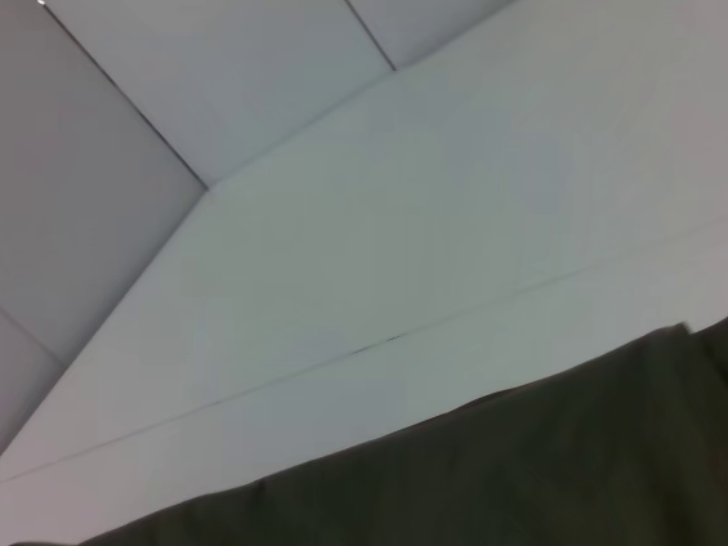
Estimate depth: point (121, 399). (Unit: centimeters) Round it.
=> roughly 77cm
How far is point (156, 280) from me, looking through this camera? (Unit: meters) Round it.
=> roughly 1.05m
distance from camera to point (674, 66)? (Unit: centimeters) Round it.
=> roughly 53cm
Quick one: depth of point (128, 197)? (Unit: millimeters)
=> roughly 1158mm
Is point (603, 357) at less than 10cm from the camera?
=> no
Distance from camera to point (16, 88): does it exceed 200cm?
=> no
